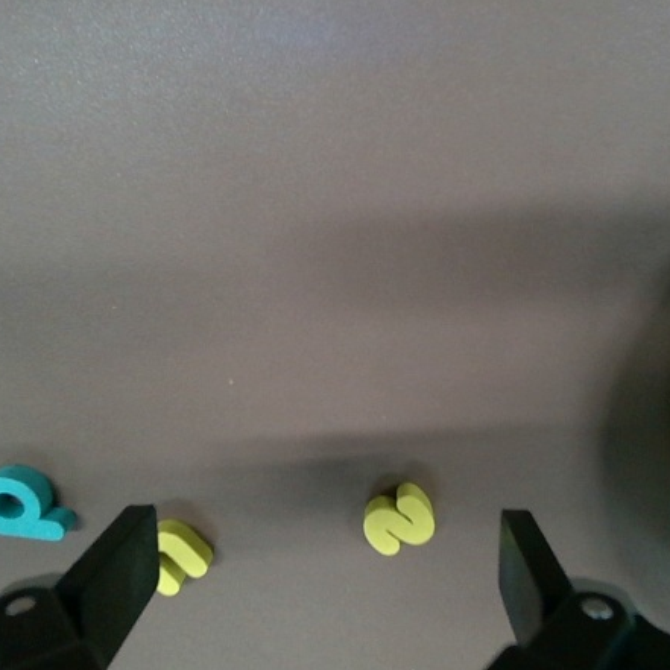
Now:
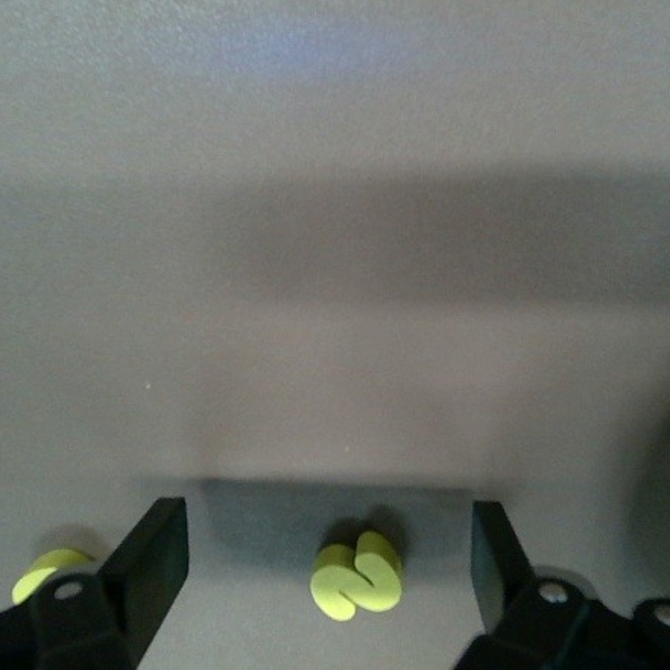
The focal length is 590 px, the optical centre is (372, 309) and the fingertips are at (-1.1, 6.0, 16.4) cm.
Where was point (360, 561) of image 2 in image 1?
[401, 503]
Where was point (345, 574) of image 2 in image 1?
[390, 515]
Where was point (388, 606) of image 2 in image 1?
[425, 539]
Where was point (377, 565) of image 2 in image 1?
[414, 506]
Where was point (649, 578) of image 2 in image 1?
[617, 488]
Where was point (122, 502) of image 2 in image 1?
[215, 476]
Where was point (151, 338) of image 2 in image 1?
[232, 345]
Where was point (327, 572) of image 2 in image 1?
[375, 515]
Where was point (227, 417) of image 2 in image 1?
[292, 400]
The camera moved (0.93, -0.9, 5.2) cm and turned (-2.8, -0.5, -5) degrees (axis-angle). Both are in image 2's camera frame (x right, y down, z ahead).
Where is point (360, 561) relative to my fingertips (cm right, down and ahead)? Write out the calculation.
Match in image 1: (401, 503)
Lens distortion: small
Without the rotation = (401, 503) rotated by (2.8, 0.5, 5) degrees = (390, 474)
Shift in y = 474 - 561 = -87 px
Pixels from centre = 474 - 309 = 165 px
Depth = (focal length · move down - pixels from centre · move ahead) / shift = (590 · (-0.9) - 165 · 5.2) / (-87) = (-531 - 858) / (-87) = -1389 / (-87) = 16.0 cm
Right of the camera = (x - centre x) · depth / focal length = (360 - 372) · 16.0 / 590 = -0.3 cm
Down from the camera = (y - centre y) · depth / focal length = (561 - 309) · 16.0 / 590 = 6.8 cm
Offset = (right, down, depth) - fingertips = (-0.3, 6.8, 16.0) - (-1.1, 6.0, 16.4) = (0.8, 0.8, -0.4) cm
Is that point where the fingertips would close? yes
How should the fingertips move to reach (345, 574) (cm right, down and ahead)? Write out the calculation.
Match in image 1: (390, 515)
Lens distortion: small
Without the rotation = (390, 515) rotated by (2.8, 0.5, 5) degrees = (378, 484)
Shift in y = 484 - 574 = -90 px
Pixels from centre = 484 - 309 = 175 px
Depth = (focal length · move down - pixels from centre · move ahead) / shift = (590 · (-0.9) - 175 · 5.2) / (-90) = (-531 - 910) / (-90) = -1441 / (-90) = 16.0 cm
Right of the camera = (x - centre x) · depth / focal length = (345 - 372) · 16.0 / 590 = -0.7 cm
Down from the camera = (y - centre y) · depth / focal length = (574 - 309) · 16.0 / 590 = 7.2 cm
Offset = (right, down, depth) - fingertips = (-0.7, 7.2, 16.0) - (-1.1, 6.0, 16.4) = (0.4, 1.2, -0.4) cm
Is that point where the fingertips would close? maybe
